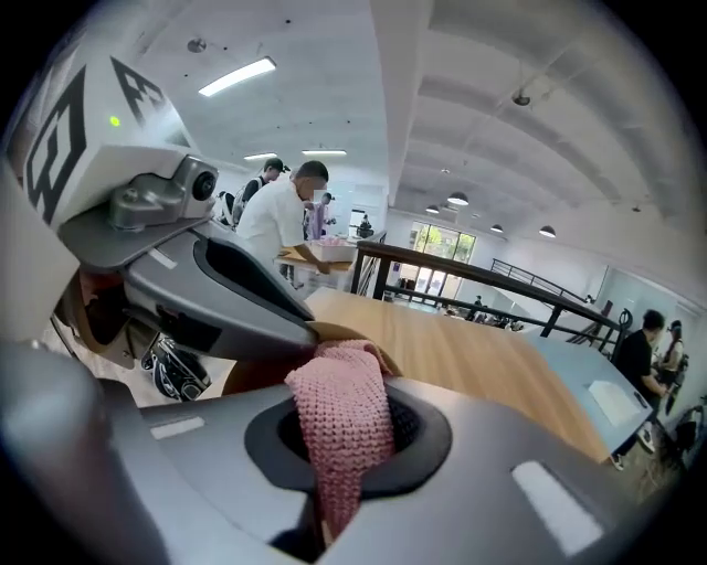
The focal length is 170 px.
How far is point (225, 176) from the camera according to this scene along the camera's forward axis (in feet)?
14.709

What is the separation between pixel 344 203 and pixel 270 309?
5.680 meters

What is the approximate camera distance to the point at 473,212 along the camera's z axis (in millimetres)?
5372

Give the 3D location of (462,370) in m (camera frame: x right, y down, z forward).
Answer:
(0.361, 0.275, 0.459)

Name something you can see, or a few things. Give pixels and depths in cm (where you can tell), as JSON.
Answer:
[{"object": "pink knitted cloth", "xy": [340, 418]}, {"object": "small brown bowl", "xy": [329, 330], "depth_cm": 11.1}]

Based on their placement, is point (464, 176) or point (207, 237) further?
point (464, 176)

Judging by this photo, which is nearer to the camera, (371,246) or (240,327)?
(240,327)

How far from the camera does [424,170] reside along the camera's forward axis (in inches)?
173.35

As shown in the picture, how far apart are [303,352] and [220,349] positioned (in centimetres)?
4.7

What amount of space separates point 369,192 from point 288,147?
9.897 feet

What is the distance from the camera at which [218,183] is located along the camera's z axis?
4.292 meters

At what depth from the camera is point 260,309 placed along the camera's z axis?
8.1 centimetres

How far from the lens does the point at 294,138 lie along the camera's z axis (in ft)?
12.744

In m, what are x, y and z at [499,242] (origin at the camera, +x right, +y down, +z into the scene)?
(6.254, -1.899, 5.618)

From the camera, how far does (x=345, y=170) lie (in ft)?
15.230

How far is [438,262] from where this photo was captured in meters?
0.878

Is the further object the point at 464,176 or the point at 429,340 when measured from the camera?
the point at 464,176

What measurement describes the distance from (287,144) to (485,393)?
21.454 feet
